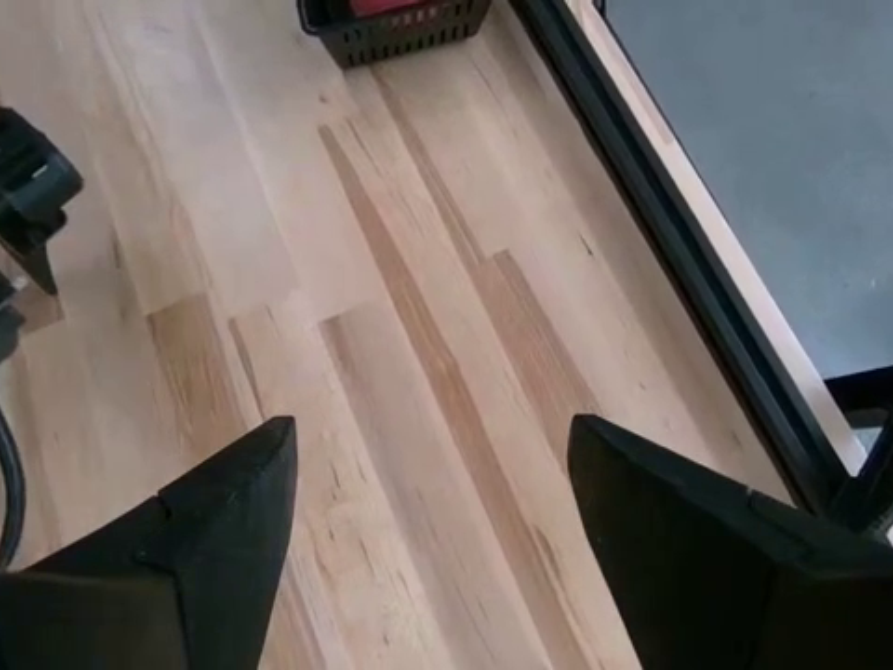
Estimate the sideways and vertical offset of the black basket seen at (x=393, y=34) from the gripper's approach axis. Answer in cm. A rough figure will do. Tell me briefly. Move 1 centimeter left and 10 centimeters up.
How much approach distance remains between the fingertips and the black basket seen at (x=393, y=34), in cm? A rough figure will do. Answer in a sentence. For the fingertips to be even with the black basket seen at (x=393, y=34), the arm must advance 28 centimeters.
